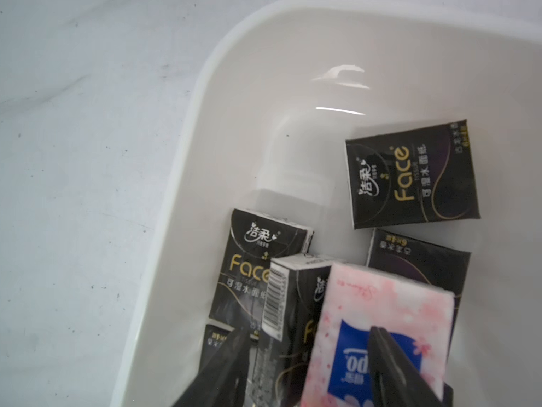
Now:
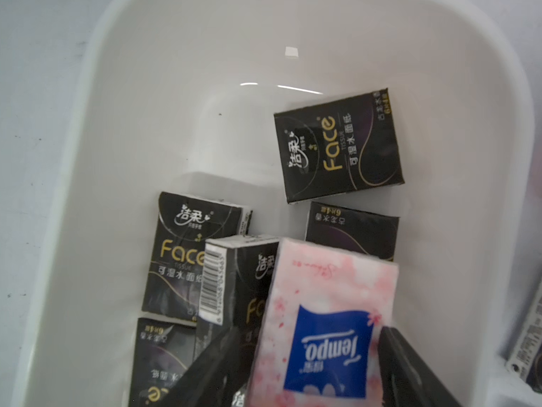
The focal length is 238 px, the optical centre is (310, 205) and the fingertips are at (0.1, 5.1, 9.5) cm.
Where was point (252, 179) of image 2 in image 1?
[316, 199]
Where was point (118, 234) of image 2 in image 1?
[197, 247]
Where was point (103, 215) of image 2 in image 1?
[189, 230]
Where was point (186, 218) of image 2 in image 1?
[254, 236]
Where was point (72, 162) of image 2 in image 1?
[176, 184]
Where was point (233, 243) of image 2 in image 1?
[295, 264]
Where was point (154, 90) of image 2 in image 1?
[239, 115]
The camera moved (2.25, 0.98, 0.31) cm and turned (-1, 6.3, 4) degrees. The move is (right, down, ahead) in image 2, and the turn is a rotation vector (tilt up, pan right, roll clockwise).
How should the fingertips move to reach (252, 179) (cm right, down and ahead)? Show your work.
Match in image 1: (316, 199)
Lens distortion: small
With the camera's turn undone = (316, 199) rotated by (1, -6.3, -4) degrees = (289, 195)
Parallax in x = 289 − 252 = 37 px
Pixels from centre = 289 − 310 = -21 px
Depth = (focal length × move right − pixels from centre × move ahead) ÷ parallax = (238 × 2.25 − (-21) × 0.31) ÷ 37 = (535.5 − (-6.51)) ÷ 37 = 542.01 ÷ 37 = 14.6 cm
Right of the camera = (x − centre x) × depth ÷ focal length = (252 − 310) × 14.6 ÷ 238 = -3.6 cm
Down from the camera = (y − centre y) × depth ÷ focal length = (179 − 205) × 14.6 ÷ 238 = -1.6 cm
Offset = (right, down, depth) − fingertips = (-3.6, -1.6, 14.6) − (0.1, 5.1, 9.5) = (-3.7, -6.7, 5.1) cm
Between the fingers? no
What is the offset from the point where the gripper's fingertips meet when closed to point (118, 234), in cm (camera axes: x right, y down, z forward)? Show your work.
Match in image 1: (197, 247)
Lens distortion: small
With the camera's turn undone = (197, 247) rotated by (1, -6.3, -4) degrees = (167, 254)
Parallax in x = 167 − 118 = 49 px
Pixels from centre = 167 − 310 = -143 px
Depth = (focal length × move right − pixels from centre × move ahead) ÷ parallax = (238 × 2.25 − (-143) × 0.31) ÷ 49 = (535.5 − (-44.33)) ÷ 49 = 579.83 ÷ 49 = 11.8 cm
Right of the camera = (x − centre x) × depth ÷ focal length = (118 − 310) × 11.8 ÷ 238 = -9.5 cm
Down from the camera = (y − centre y) × depth ÷ focal length = (234 − 205) × 11.8 ÷ 238 = 1.4 cm
Offset = (right, down, depth) − fingertips = (-9.5, 1.4, 11.8) − (0.1, 5.1, 9.5) = (-9.6, -3.7, 2.3) cm
Between the fingers? no
